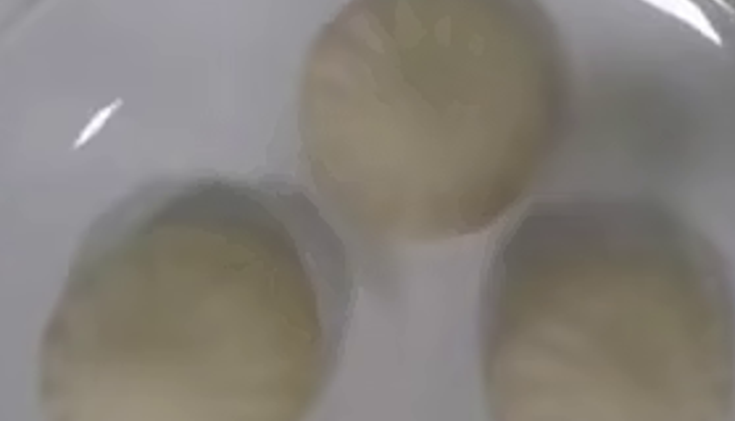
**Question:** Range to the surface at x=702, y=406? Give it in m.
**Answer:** 0.264 m

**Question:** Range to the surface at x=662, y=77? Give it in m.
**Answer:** 0.270 m

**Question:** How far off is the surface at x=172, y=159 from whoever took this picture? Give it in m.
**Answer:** 0.289 m

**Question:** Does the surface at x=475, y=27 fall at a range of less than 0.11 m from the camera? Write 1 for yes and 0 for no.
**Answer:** 0

